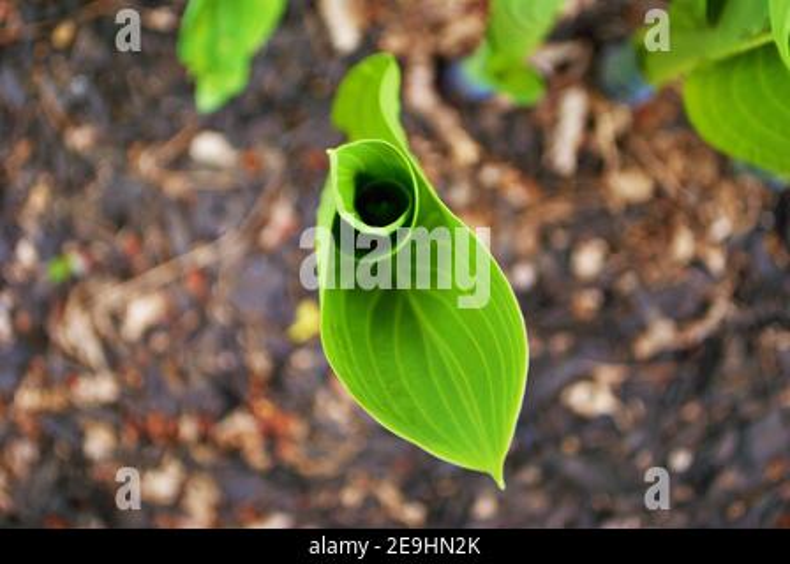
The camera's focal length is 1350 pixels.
the green hosta leaf at 413,330 to the small stone at 591,399 dist	225 mm.
the green hosta leaf at 413,330 z distance from camera	389 mm.
real distance the spot at pixel 395,416 to the spot at pixel 623,214	232 mm.
the small stone at 591,399 z-depth	595 mm.
camera-to-spot at pixel 200,296 distance	593 mm.
closer to camera (the spot at pixel 110,233 vs the spot at pixel 395,416)	The spot at pixel 395,416.
